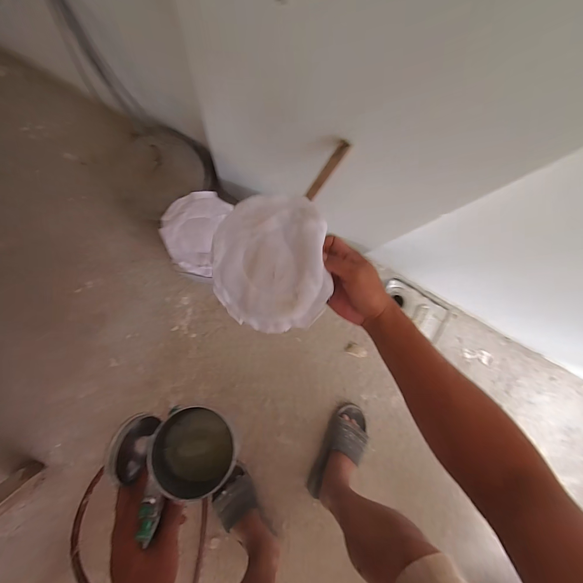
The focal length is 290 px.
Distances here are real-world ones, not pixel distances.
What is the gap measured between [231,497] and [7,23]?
4.335 ft

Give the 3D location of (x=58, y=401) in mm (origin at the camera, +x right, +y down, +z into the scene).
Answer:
(-646, 304, 816)

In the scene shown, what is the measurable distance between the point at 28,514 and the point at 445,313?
3.891ft

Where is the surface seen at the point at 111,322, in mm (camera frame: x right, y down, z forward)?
(-528, 90, 867)

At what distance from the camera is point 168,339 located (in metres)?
0.87

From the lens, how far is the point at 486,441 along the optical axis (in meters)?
0.31

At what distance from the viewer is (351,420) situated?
2.884ft

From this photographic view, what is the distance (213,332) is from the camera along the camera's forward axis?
2.850 ft

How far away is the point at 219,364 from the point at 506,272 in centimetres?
109.9

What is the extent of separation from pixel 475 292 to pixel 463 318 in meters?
0.34

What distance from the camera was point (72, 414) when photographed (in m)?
0.79

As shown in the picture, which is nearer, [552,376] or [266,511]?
[266,511]

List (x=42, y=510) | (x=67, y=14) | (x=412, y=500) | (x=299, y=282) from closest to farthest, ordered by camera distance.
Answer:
(x=299, y=282) < (x=67, y=14) < (x=42, y=510) < (x=412, y=500)

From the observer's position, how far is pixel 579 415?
992mm

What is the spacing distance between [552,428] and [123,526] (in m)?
1.26

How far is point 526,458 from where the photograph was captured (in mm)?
298

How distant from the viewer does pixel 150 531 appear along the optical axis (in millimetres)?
310

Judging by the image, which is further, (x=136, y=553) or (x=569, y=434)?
(x=569, y=434)

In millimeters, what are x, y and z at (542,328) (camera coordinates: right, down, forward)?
(936, 137, 1099)

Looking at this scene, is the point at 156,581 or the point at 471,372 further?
the point at 471,372

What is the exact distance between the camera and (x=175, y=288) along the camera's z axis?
877mm

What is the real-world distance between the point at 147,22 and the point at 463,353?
3.813ft

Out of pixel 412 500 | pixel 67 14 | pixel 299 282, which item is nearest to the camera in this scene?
pixel 299 282
